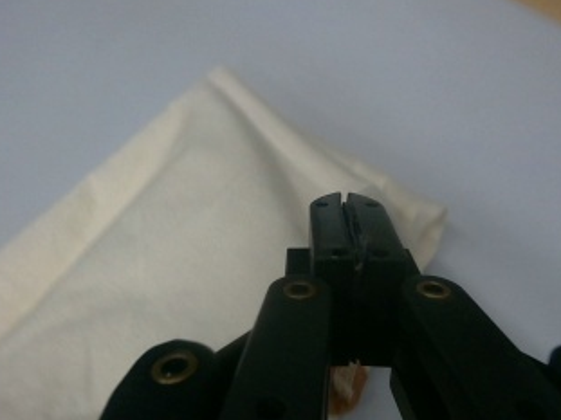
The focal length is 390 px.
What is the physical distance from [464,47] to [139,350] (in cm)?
21.5

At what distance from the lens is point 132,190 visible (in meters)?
0.180

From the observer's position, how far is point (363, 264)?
3.17 inches

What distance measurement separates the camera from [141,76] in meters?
0.210

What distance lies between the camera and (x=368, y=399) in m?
0.134

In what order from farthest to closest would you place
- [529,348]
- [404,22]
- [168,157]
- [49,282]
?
1. [404,22]
2. [168,157]
3. [49,282]
4. [529,348]

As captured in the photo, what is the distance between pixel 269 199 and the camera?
0.568 ft

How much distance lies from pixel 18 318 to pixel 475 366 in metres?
0.166

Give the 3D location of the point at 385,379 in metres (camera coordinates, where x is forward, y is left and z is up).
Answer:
(0.135, -0.037, -0.059)

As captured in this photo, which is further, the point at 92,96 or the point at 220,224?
the point at 92,96

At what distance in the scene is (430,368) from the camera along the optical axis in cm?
6.0

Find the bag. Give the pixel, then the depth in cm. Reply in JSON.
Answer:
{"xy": [147, 289], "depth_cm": 15.9}

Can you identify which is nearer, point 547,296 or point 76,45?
point 547,296

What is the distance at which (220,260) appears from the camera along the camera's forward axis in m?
0.162

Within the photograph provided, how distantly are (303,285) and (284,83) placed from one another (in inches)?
5.81

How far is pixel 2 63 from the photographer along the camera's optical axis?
22.0 centimetres

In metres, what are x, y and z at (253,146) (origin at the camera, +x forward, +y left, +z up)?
(0.186, 0.012, 0.030)

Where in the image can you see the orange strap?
(343, 388)

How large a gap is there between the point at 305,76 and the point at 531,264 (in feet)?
0.448
